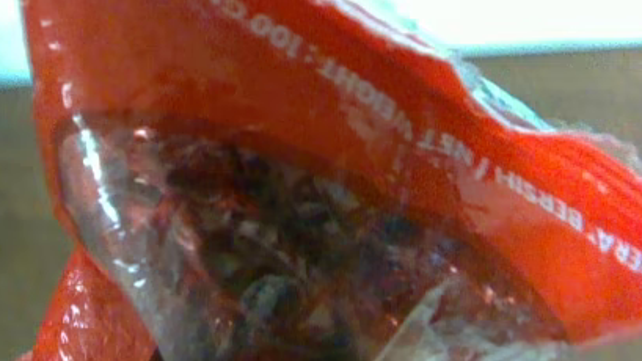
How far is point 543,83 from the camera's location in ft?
1.073

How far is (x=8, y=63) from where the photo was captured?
53.6 cm

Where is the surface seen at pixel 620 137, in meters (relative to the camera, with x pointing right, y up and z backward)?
(0.165, 0.025, -0.304)

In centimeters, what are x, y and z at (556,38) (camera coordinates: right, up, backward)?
(15.0, 9.2, -34.2)

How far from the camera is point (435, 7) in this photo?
1.117ft

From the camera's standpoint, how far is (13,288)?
42.6 centimetres

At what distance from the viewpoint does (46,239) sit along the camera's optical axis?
430mm

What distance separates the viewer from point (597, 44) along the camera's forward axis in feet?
1.065

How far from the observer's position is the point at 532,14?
33.8 centimetres

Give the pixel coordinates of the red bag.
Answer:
(306, 184)

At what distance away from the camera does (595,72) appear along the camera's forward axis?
31.9 centimetres
